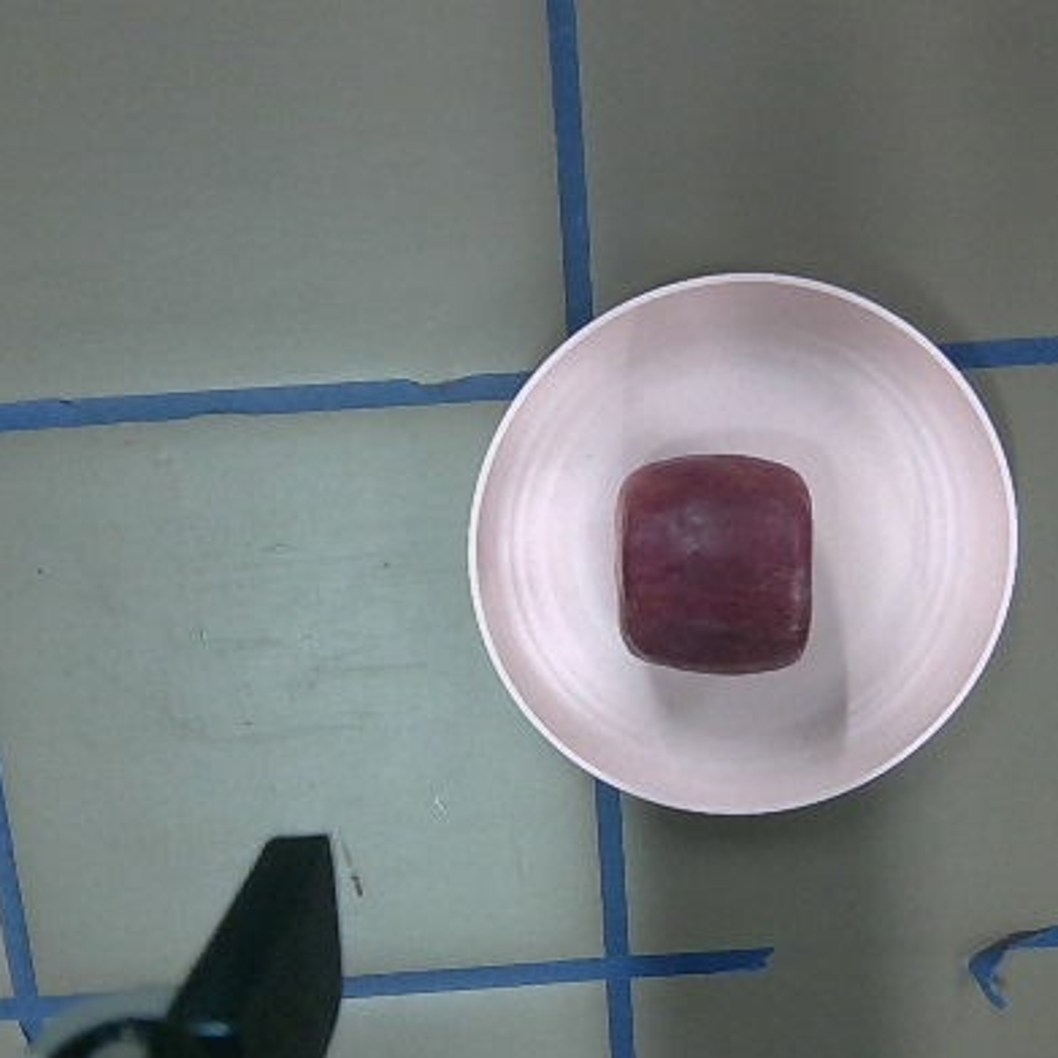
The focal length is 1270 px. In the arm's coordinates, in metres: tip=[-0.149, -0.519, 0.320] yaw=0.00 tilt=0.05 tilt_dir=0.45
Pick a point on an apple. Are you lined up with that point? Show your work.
Apple: at (715, 561)
Going straight down, the gripper lands at: (639, 538)
Gap right in the picture ≈ 0.024 m
Gap up in the picture ≈ -0.007 m
Picture right, in the arm's axes = (cos(yaw), sin(yaw)) = (cos(0.00), sin(0.00)) = (1.000, 0.000)
Picture up, in the arm's axes = (-sin(yaw), cos(yaw)) = (0.000, 1.000)
Move = gap right × picture right + gap up × picture up = 0.024 × (1.000, 0.000) + (-0.007) × (0.000, 1.000) = (0.024, -0.007) m
Goal = tip + move = (-0.149, -0.519) + (0.024, -0.007) = (-0.125, -0.526) m
Length of the move = √(0.024² + (-0.007)²) = 0.025 m
Lined up (within 0.02 m)? 0.025 ≥ 0.02, so no
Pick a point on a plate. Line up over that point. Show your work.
Plate: at (550, 658)
Going straight down, the gripper lands at: (639, 538)
Gap right in the picture ≈ -0.031 m
Gap up in the picture ≈ -0.055 m
Picture right, in the arm's axes = (cos(yaw), sin(yaw)) = (cos(0.00), sin(0.00)) = (1.000, 0.000)
Picture up, in the arm's axes = (-sin(yaw), cos(yaw)) = (0.000, 1.000)
Move = gap right × picture right + gap up × picture up = -0.031 × (1.000, 0.000) + (-0.055) × (0.000, 1.000) = (-0.031, -0.055) m
Goal = tip + move = (-0.149, -0.519) + (-0.031, -0.055) = (-0.180, -0.574) m
Length of the move = √((-0.031)² + (-0.055)²) = 0.063 m
Lined up to begin with (within 0.02 m)? 0.063 ≥ 0.02, so no
